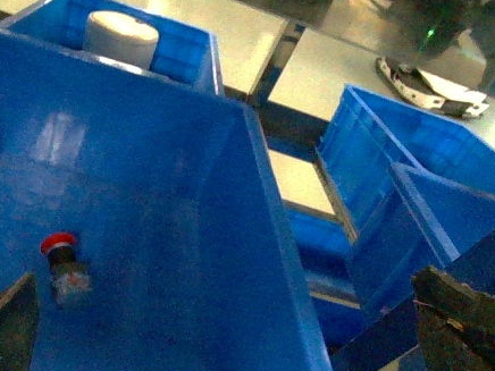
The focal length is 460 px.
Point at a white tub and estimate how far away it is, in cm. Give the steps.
Pixel: (124, 38)
Endpoints: (85, 26), (155, 48)
Apparent size = √((155 - 85)² + (48 - 26)²) = 73 px
True size ≈ 14.0 cm
Distance = focal length · true size / apparent size = 460 · 14.0 / 73 = 88.2 cm
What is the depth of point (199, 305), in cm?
53.1
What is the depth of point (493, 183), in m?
0.922
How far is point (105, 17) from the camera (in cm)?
88.5
